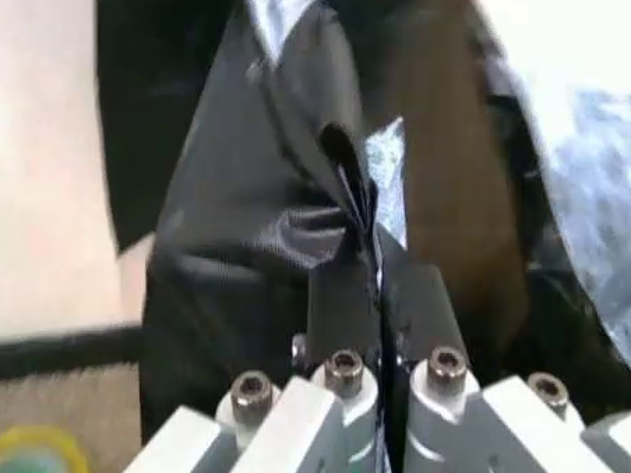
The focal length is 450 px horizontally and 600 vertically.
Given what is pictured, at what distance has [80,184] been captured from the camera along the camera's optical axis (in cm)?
44.0

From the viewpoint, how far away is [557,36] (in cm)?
55.9

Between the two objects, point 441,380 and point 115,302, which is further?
point 115,302

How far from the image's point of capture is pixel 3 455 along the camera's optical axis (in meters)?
0.449

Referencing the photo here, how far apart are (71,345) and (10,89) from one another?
25.0cm

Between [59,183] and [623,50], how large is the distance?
71.2 centimetres

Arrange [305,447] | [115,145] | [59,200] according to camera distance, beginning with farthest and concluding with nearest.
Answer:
[59,200] → [115,145] → [305,447]

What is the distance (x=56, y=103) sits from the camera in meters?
0.392

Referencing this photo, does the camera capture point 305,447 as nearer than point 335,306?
Yes

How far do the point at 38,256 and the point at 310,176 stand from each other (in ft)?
1.403

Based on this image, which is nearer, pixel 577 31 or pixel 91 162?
pixel 91 162

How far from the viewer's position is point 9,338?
50.5 cm

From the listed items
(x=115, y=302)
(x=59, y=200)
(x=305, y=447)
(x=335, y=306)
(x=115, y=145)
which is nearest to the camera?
(x=305, y=447)

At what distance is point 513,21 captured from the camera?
0.521 meters

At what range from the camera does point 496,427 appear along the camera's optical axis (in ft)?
0.246

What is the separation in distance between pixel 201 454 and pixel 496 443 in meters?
0.049

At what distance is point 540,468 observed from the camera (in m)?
0.066

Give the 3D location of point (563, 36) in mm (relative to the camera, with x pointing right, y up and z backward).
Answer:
(312, 188, -562)

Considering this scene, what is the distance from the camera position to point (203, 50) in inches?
14.03

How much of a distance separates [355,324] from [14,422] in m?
0.550

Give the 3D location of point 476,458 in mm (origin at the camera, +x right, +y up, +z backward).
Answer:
(30, -31, -82)

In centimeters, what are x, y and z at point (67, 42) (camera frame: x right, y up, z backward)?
(-19.9, 11.7, -37.1)

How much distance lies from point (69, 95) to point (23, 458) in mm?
279
